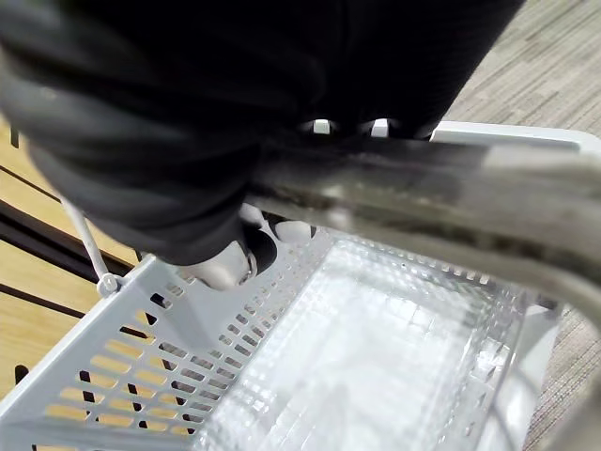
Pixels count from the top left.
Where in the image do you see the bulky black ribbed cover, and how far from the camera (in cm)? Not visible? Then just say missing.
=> (x=161, y=122), 4.9 centimeters
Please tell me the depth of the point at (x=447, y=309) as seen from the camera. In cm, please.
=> 31.2 centimeters from the camera.
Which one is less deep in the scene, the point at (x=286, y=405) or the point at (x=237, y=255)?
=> Closer: the point at (x=237, y=255)
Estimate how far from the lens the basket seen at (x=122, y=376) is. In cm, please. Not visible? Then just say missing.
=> 22.4 centimeters or so.
